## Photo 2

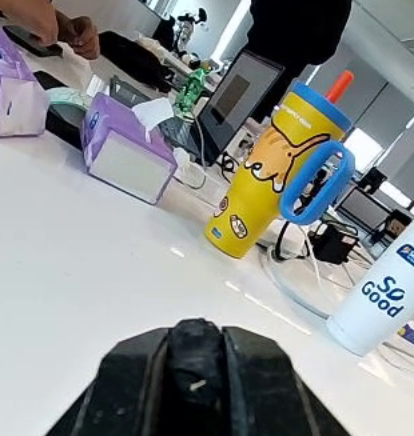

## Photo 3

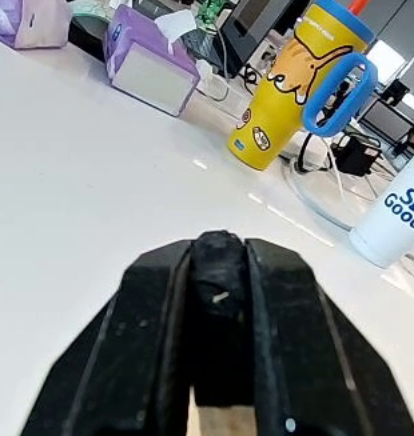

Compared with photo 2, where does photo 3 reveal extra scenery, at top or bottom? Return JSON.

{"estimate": "bottom"}

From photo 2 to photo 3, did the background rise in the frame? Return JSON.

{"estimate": "yes"}

